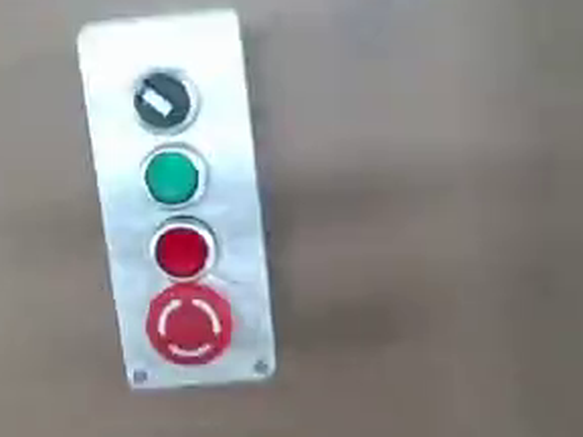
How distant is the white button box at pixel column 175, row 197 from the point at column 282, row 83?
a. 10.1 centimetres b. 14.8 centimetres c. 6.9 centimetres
a. 10.1 centimetres
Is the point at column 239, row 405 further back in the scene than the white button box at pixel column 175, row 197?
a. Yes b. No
a. Yes
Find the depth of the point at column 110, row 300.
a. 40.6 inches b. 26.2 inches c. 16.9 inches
c. 16.9 inches
